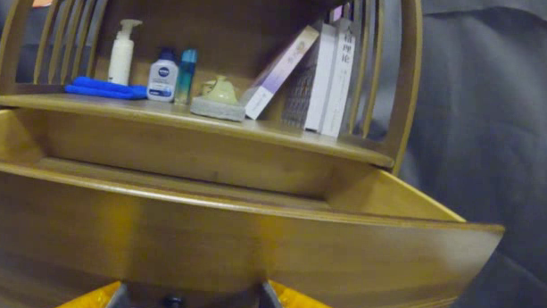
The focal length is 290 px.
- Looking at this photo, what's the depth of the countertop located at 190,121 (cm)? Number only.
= 30.1
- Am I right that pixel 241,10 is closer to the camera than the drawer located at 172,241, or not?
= Nope.
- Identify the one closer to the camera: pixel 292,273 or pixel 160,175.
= pixel 292,273
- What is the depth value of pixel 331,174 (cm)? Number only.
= 48.0
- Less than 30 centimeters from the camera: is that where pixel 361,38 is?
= Nope.
